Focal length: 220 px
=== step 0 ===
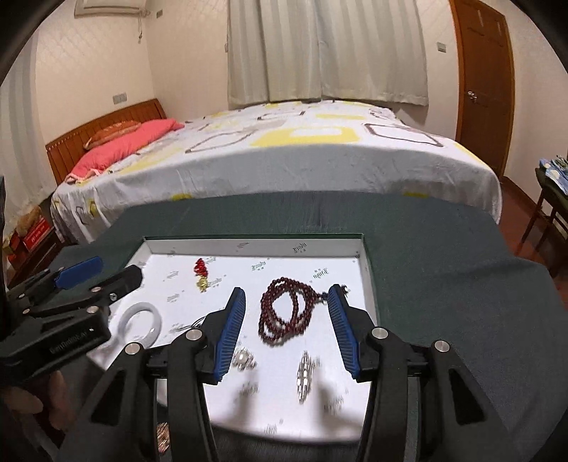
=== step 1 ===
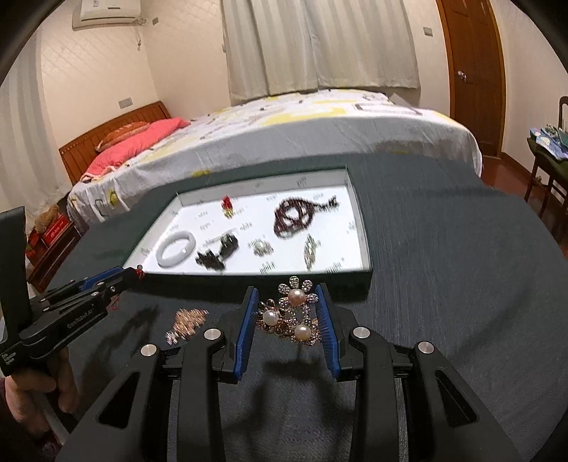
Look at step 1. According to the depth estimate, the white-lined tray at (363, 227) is 21cm from the camera.
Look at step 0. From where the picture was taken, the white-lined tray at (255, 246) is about 27cm away.
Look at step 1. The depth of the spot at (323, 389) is 13cm.
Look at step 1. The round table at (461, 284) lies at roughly 16cm from the camera.
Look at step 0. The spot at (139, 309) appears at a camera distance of 22cm.
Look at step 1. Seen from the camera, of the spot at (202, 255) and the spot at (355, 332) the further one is the spot at (202, 255).
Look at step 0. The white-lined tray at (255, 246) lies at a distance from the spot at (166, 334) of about 15cm.
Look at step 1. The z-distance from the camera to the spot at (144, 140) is 111cm.
